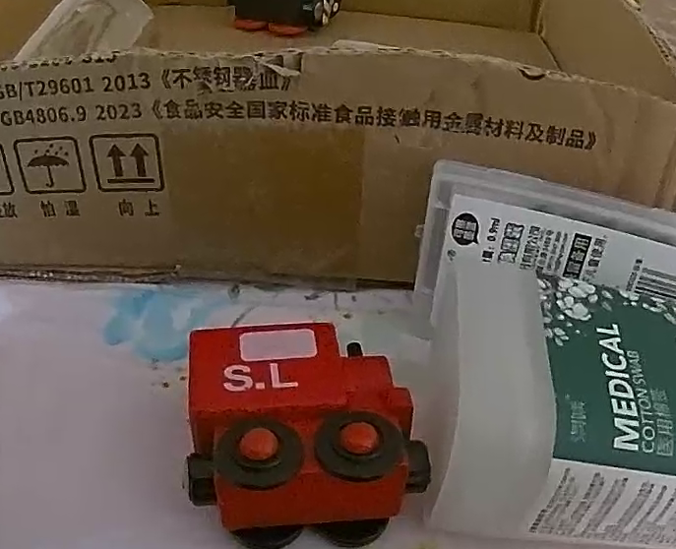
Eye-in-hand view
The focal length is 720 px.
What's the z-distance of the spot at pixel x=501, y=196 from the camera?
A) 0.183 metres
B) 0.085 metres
A

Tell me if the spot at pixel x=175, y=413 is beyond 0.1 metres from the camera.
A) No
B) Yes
B

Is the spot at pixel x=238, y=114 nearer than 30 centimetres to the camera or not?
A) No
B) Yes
B

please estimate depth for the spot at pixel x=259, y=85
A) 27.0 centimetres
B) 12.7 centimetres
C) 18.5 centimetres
C

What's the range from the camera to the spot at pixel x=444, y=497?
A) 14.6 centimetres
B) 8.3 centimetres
A

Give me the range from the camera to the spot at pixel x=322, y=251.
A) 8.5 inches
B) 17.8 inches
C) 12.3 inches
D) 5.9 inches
A

